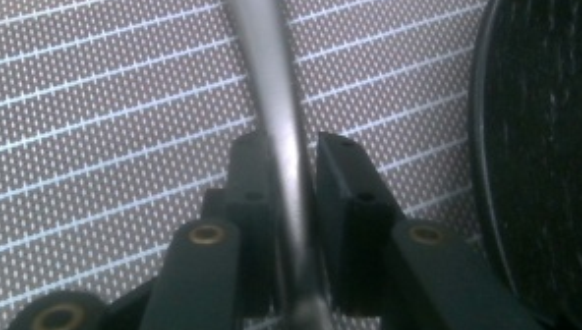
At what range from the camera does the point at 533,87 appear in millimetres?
109

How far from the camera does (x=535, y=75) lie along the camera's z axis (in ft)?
0.359

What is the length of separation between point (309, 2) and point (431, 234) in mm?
83

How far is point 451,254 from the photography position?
6.8 centimetres

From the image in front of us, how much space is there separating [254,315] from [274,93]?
4.9cm

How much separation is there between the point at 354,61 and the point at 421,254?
72 mm

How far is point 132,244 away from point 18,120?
0.045m

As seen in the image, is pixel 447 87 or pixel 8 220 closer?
pixel 8 220

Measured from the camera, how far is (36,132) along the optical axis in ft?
0.344

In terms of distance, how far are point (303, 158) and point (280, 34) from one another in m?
0.037

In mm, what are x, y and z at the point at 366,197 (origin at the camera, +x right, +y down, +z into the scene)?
(13, 6, 77)

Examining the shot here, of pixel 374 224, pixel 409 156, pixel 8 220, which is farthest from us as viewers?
pixel 409 156

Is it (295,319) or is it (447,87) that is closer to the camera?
(295,319)

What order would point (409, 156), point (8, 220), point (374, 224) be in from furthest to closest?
point (409, 156), point (8, 220), point (374, 224)

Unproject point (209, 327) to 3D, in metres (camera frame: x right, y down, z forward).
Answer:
(-0.010, 0.020, 0.053)

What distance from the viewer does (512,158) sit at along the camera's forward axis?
10.0 centimetres

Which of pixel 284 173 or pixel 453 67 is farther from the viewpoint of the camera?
pixel 453 67

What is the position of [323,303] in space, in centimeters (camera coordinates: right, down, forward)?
(0.6, 2.8, 8.8)

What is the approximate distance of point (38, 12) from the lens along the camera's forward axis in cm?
11.3

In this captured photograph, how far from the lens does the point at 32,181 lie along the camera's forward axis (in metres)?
0.102

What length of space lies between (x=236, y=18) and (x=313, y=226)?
0.060 metres

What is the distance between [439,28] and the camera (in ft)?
0.432

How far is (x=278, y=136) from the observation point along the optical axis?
0.314 ft
